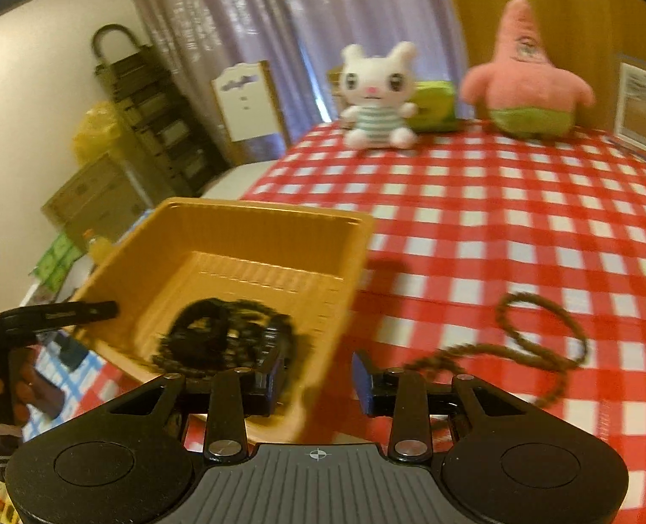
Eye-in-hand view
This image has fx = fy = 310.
- the pink star toy depth from viewpoint: 34.5 centimetres.
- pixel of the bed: Not in frame.
- distance camera to the spot at <134, 337>: 29.7 centimetres.
- estimated 3D distance, the white rabbit toy located at <378, 98> to the spot at <549, 127>: 28.5 centimetres.
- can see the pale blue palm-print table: No.
